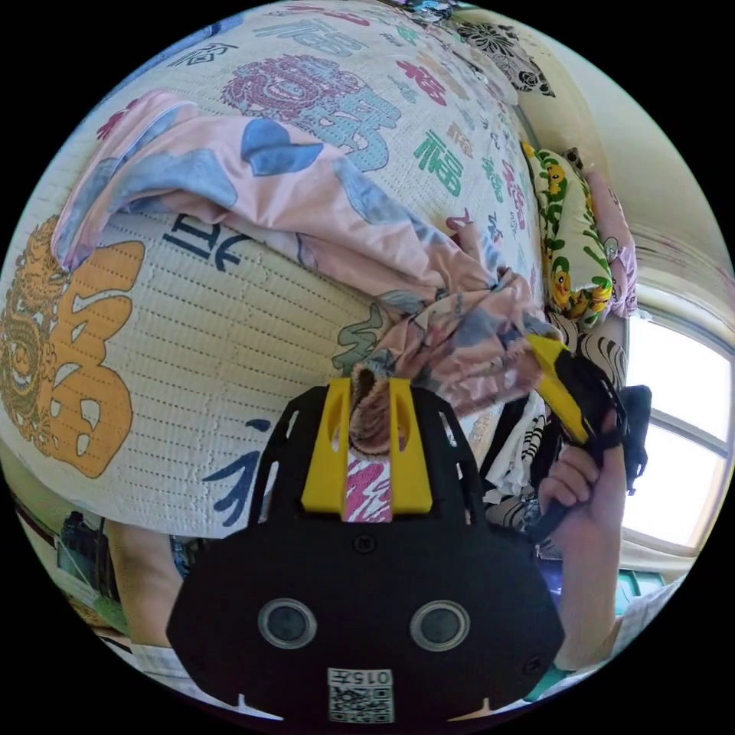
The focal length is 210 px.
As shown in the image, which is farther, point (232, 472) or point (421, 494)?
point (232, 472)

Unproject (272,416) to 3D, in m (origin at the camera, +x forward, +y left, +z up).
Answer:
(0.129, 0.063, -0.027)

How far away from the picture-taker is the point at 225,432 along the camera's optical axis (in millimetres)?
112

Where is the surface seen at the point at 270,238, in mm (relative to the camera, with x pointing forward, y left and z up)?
(96, 55, 75)

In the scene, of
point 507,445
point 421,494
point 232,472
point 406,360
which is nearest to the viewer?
point 421,494

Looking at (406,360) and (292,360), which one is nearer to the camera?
(292,360)

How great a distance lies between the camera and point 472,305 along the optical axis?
0.161m

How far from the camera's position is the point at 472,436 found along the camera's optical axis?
363 mm

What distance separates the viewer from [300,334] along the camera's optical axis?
128mm

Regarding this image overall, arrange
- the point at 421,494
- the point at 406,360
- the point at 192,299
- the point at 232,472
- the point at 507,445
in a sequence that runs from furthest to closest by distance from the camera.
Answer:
the point at 507,445
the point at 406,360
the point at 232,472
the point at 192,299
the point at 421,494

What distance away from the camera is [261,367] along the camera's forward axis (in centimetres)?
11.9

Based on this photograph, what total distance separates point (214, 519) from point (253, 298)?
15.2 centimetres

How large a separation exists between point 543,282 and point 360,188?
0.961 metres

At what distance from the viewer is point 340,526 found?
0.050 m

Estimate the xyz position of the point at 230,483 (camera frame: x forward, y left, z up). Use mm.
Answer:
(114, 93, -72)

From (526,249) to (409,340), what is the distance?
53.2 cm

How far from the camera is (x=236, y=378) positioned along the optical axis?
0.111 meters

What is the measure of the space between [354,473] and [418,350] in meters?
0.122

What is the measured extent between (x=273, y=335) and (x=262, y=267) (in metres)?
0.041

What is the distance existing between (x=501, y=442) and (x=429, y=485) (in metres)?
0.565

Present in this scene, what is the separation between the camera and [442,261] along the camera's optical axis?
0.158 m

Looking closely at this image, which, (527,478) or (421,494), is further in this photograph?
(527,478)

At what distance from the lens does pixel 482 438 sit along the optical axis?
416mm
